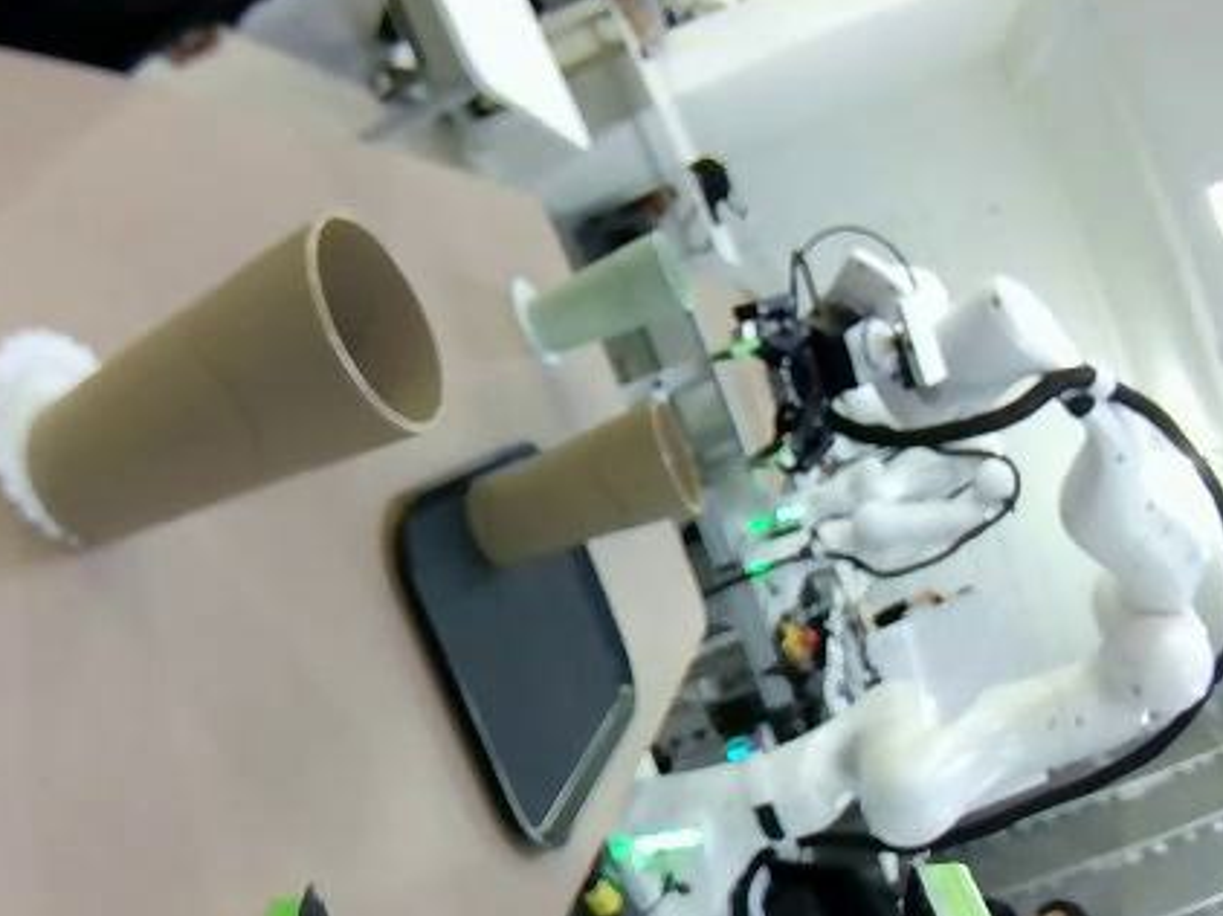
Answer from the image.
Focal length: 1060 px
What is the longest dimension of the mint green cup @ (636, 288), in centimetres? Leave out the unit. 17.3
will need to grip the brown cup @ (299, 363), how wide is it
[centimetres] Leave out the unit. 7.1
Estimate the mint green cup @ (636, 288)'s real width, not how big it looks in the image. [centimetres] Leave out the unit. 7.4
